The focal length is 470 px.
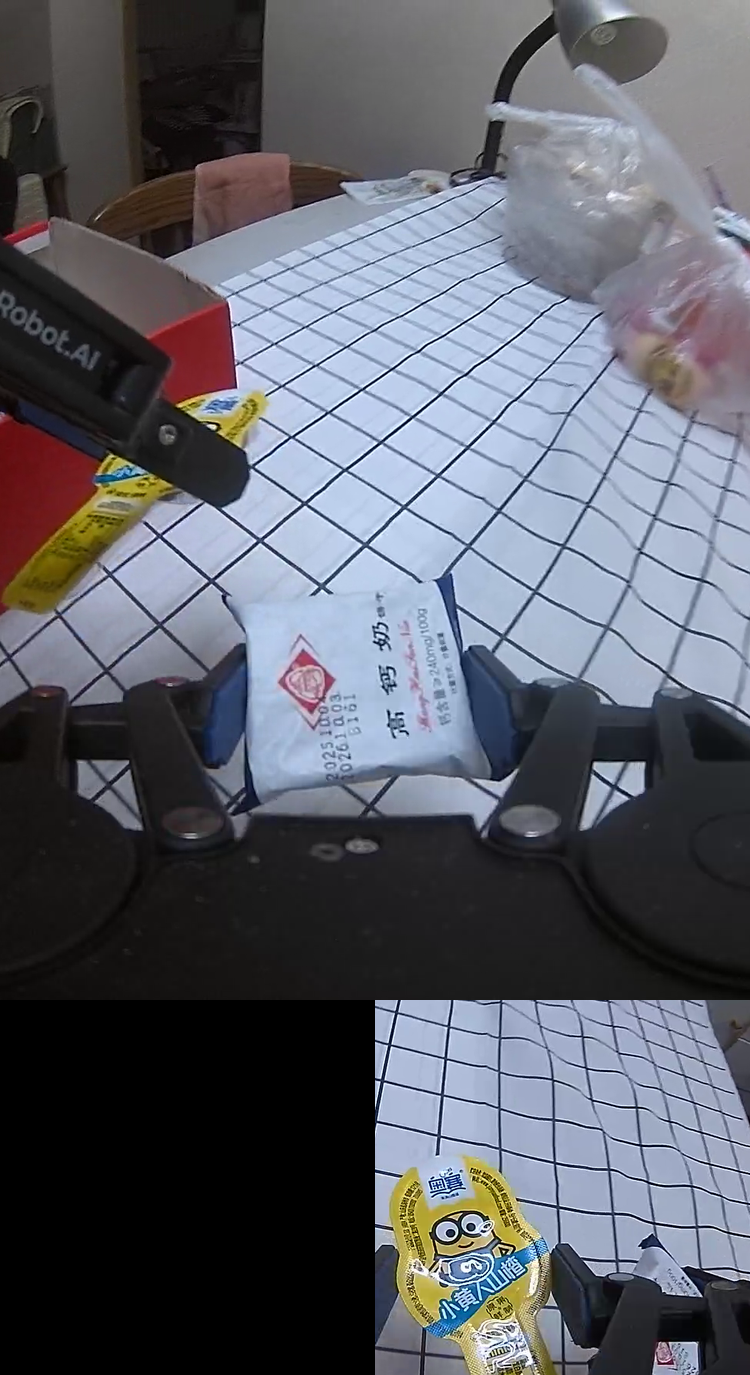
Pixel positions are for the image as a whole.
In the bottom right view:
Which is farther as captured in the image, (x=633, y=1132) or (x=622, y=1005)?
(x=622, y=1005)

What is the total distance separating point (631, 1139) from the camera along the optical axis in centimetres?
43.1

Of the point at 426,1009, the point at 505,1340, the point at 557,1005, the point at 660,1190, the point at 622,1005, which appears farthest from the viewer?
the point at 622,1005

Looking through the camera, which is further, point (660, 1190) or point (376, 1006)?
point (660, 1190)

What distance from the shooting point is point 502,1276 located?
5.93 inches

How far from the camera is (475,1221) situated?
15.9cm

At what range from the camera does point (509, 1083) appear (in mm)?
388

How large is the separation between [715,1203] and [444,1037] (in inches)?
11.55

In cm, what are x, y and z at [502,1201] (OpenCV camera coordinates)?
(-2.1, 0.5, 16.4)

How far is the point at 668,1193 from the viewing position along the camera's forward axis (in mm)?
421

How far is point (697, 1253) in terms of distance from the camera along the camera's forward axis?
409mm

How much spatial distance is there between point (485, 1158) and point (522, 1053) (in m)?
0.12

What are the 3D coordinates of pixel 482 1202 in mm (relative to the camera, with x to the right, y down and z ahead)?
(-28, 5, 163)

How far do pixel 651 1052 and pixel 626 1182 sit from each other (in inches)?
7.65

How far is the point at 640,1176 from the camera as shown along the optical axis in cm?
41.3

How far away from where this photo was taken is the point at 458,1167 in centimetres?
16.7

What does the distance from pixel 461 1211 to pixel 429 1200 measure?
1.2cm

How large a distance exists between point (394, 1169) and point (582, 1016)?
0.28 metres

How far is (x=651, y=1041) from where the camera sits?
52.8 centimetres

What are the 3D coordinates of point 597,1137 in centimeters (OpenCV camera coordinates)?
(3.0, -4.2, 40.3)

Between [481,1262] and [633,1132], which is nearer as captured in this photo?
[481,1262]

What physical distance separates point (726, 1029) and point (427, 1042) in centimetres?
75.9

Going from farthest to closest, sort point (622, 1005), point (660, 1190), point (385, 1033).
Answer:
point (622, 1005) > point (660, 1190) > point (385, 1033)
